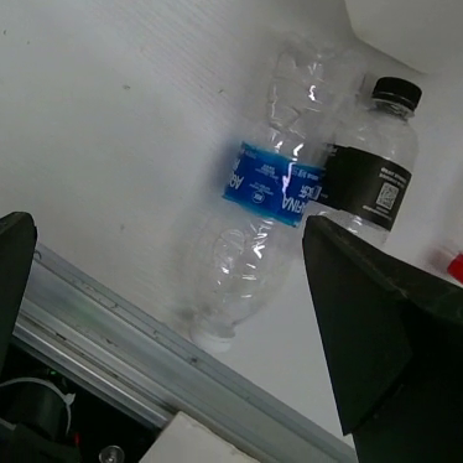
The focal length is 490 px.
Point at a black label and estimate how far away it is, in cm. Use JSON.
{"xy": [364, 185], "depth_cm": 31.9}
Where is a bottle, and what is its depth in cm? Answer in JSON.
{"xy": [373, 156], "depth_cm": 32.0}
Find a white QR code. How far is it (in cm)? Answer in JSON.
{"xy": [386, 196], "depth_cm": 31.9}
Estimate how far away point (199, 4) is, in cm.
35.0
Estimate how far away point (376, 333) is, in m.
0.093
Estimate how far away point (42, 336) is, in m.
0.382
